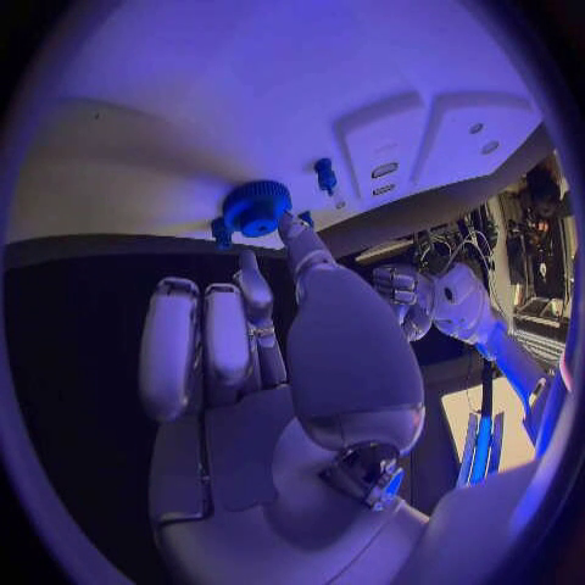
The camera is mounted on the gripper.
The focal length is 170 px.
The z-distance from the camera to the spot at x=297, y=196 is 0.148 metres.
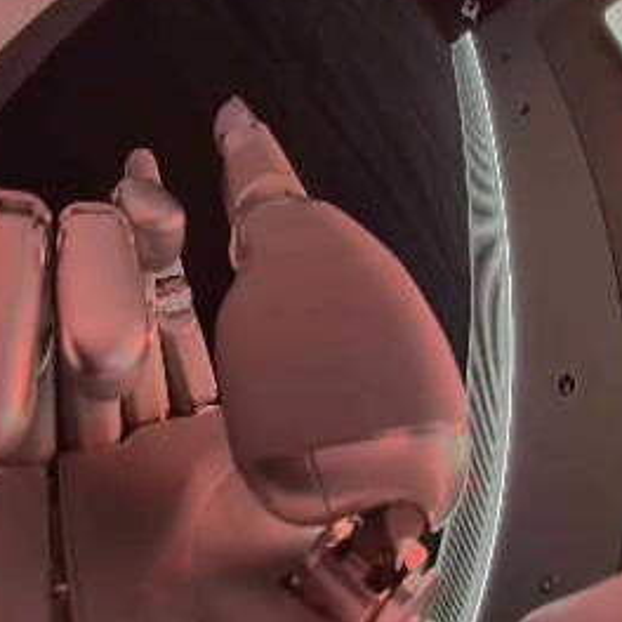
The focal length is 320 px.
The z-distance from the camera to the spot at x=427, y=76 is 1.739 metres.
